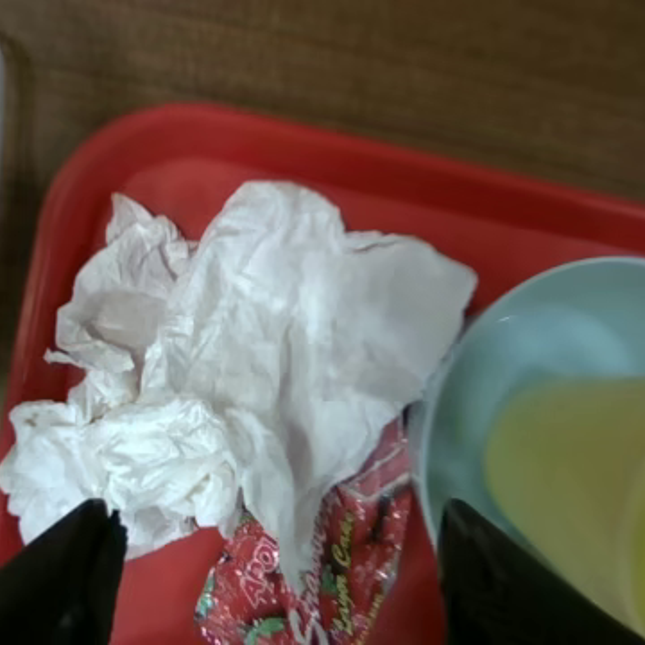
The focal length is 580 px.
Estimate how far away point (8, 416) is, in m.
0.184
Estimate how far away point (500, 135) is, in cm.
22.2
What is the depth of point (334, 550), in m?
0.192
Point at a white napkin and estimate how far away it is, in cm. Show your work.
Location: (257, 341)
Edges: (151, 549), (318, 195)
Size in pixels = sqrt((318 - 151)^2 + (549 - 195)^2) = 391 px
Real size ≈ 13.1 cm
Distance = focal length * real size / size in pixels = 580 * 13.1 / 391 = 19.4 cm
